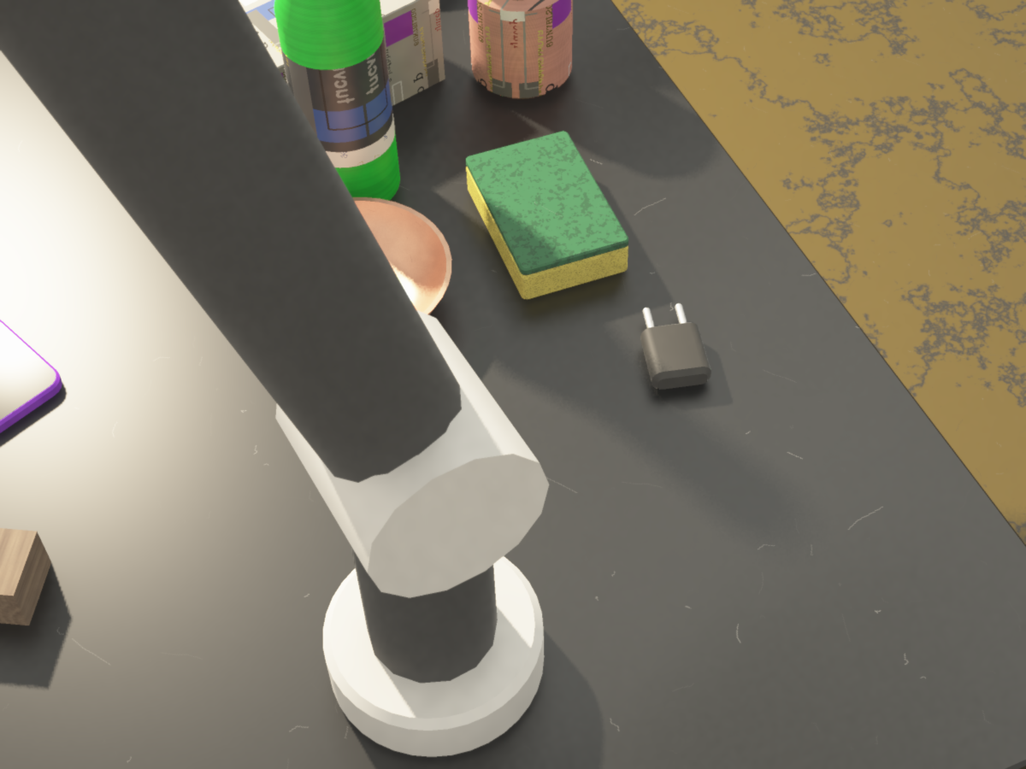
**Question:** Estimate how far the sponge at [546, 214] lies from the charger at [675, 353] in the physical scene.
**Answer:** The distance from the charger at [675, 353] to the sponge at [546, 214] is 12.2 centimeters.

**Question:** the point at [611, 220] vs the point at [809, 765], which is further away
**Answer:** Comparing how far the point at [611, 220] and the point at [809, 765] are from the camera, the farther is the point at [611, 220].

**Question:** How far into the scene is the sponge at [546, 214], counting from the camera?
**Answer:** The camera sees the sponge at [546, 214] at a depth of 92.7 centimeters.

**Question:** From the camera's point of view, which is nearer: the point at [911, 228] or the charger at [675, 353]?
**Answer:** In the comparison between the point at [911, 228] and the charger at [675, 353], the closer to the camera is the charger at [675, 353].

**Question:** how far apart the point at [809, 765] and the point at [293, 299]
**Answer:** The 3D distance between the point at [809, 765] and the point at [293, 299] comes to 37.8 centimeters.

